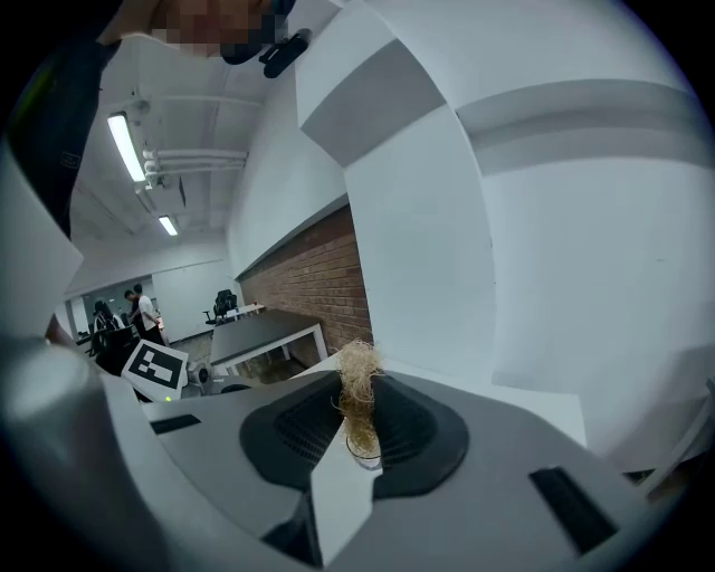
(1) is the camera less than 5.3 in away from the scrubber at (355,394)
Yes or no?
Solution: Yes.
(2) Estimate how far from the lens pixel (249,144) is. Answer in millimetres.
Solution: Roughly 1312 mm.
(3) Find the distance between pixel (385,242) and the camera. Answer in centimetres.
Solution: Roughly 48.6 cm.
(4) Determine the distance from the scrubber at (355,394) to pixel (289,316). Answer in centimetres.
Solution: Roughly 145.7 cm.
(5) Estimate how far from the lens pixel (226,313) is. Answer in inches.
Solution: Roughly 95.8 in.
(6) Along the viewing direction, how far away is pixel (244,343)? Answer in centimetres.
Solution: Roughly 87.4 cm.
